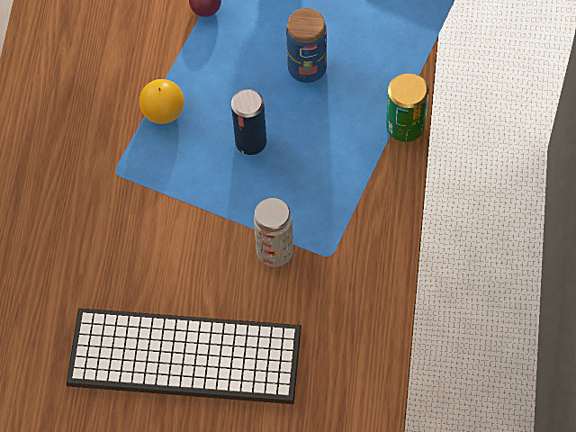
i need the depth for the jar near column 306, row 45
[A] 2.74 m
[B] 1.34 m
A
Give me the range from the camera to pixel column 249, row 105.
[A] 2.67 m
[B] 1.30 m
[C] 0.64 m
A
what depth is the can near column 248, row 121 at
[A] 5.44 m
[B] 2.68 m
B
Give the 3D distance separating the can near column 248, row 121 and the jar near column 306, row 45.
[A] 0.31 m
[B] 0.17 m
B
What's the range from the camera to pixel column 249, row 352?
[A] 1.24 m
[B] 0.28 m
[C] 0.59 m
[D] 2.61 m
D
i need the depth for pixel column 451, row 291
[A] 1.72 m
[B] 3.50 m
B
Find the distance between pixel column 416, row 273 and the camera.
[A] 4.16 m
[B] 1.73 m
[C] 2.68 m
C
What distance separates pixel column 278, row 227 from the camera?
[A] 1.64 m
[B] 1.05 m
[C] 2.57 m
C
